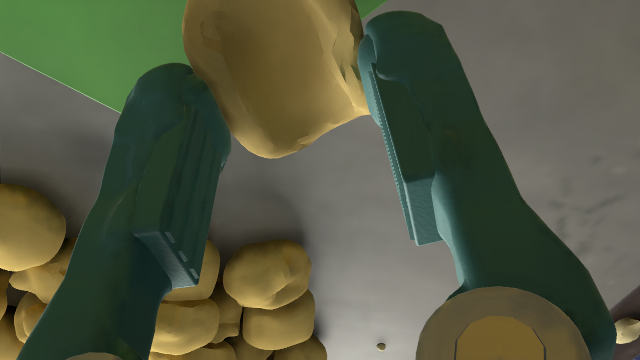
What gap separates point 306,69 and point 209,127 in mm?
27

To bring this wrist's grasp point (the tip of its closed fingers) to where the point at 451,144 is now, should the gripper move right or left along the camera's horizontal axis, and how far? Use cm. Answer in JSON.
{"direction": "right", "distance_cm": 2.5}

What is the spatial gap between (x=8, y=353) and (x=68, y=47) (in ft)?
0.440

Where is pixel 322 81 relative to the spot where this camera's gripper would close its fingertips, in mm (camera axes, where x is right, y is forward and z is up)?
(6, 11, 3)

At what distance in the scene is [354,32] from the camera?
11.0 cm

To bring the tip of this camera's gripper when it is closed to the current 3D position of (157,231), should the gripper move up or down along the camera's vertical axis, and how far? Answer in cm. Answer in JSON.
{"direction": "down", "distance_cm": 2.6}

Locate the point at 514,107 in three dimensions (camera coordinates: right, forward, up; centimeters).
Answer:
(5.6, 17.7, 2.1)

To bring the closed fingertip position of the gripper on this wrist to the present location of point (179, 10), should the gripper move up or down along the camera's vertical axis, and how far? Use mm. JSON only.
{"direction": "up", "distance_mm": 23}

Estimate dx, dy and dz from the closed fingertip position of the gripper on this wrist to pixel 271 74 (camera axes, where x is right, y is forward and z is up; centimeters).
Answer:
(-0.4, 0.7, 0.4)

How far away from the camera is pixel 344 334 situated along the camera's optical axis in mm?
263

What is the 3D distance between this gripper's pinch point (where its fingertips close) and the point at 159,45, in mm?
50

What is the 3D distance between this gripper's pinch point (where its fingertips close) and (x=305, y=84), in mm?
12

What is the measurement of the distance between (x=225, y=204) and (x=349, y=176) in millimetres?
42

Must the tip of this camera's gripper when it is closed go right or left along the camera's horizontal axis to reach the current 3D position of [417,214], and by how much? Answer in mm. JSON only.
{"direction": "right", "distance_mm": 20}

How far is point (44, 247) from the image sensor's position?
189 mm

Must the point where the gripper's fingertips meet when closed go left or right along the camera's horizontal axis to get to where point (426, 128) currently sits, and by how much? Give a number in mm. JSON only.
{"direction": "right", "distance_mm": 22}

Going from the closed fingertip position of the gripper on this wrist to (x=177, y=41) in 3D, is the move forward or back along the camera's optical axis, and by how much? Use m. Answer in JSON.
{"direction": "forward", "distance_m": 0.032}

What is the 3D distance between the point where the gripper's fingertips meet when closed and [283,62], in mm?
10

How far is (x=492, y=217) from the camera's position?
0.260 feet

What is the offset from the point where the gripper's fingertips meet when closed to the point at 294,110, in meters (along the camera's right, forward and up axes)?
(0.000, 0.015, -0.003)
